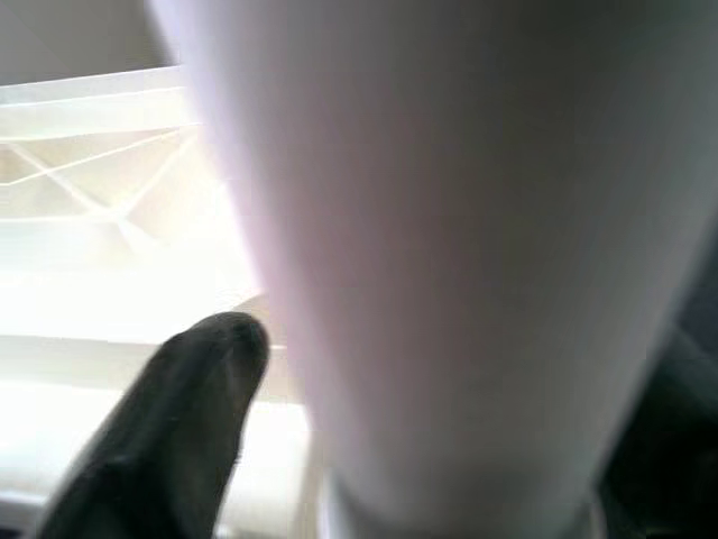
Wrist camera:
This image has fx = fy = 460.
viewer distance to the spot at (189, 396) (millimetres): 66
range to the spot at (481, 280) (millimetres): 53
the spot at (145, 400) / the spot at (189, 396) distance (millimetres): 6
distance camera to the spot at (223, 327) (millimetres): 79
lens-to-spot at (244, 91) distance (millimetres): 63
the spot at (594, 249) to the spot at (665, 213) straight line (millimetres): 21
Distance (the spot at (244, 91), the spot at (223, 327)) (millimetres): 39
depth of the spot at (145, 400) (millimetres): 63
